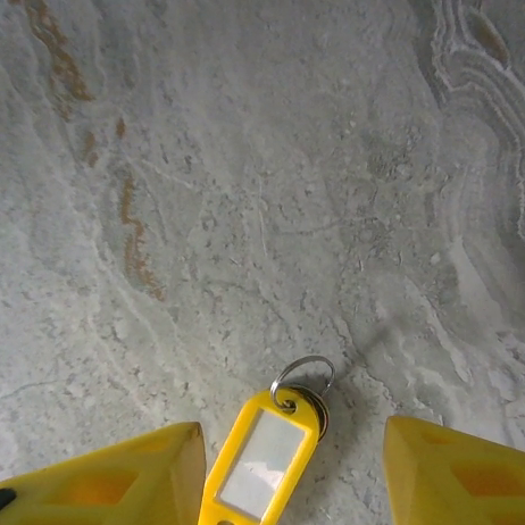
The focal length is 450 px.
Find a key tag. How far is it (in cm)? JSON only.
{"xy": [280, 426], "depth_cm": 11.7}
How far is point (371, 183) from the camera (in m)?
0.115
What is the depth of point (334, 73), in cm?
11.2
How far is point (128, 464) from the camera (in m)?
0.072
